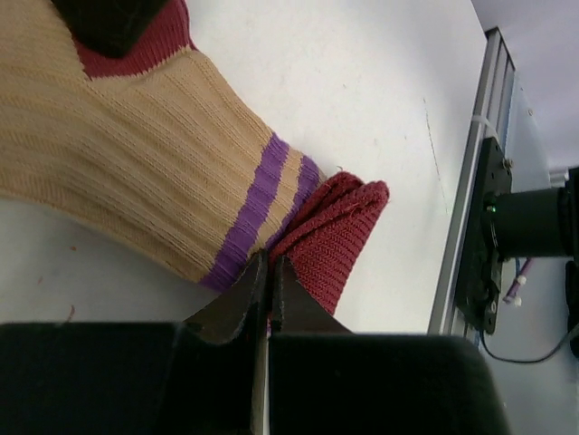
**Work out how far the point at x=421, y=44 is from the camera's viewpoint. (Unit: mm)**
That's 302 millimeters.

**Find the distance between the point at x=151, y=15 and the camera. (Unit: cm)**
About 10.2 centimeters.

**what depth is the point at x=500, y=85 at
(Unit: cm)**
The camera is 44.9 centimeters from the point at x=500, y=85.

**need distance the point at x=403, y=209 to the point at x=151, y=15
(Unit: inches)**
My estimate is 8.0 inches.

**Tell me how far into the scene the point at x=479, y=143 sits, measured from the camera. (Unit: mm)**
I'd estimate 369 millimeters.

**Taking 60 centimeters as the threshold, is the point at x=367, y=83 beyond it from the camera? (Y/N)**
N

